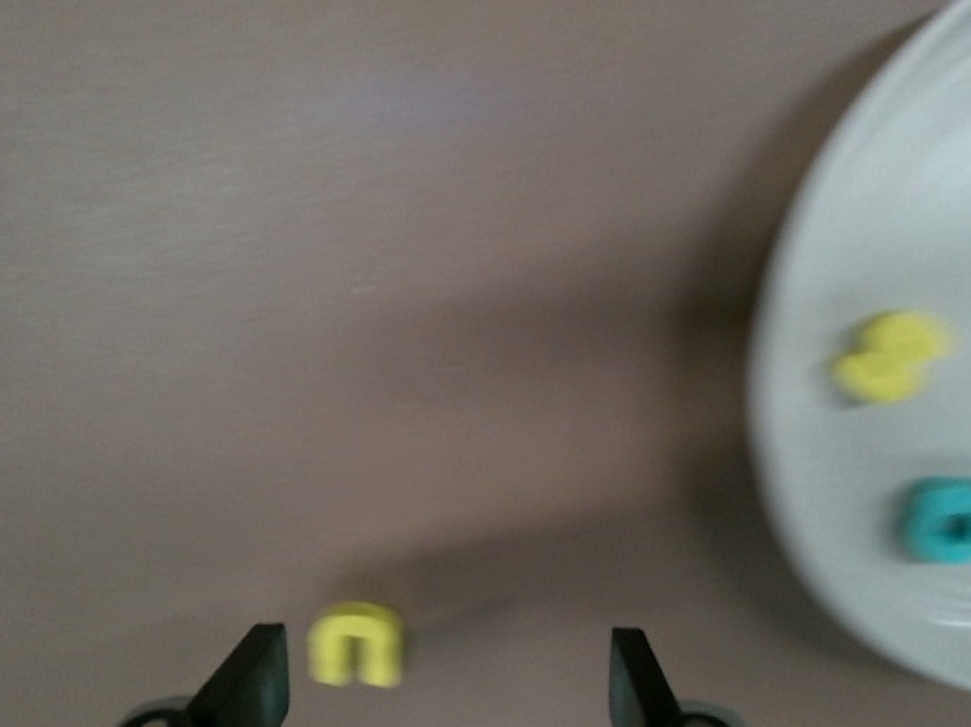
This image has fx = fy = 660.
Q: Please say which way the teal b-shaped letter near (958, 519) must be moved horizontally for it to be centred in this photo.
A: left
Q: Is the yellow s-shaped letter near (889, 357) narrow enough for a parallel gripper with a 40 millimetres stroke? Answer yes or no.
A: yes
Q: Where is the teal b-shaped letter near (958, 519) vertically in the frame compared to the yellow s-shaped letter near (889, 357), up or down?
A: down
Q: Which horizontal direction should the yellow s-shaped letter near (889, 357) be moved so that it is in the centre of the image, not off to one side?
A: left
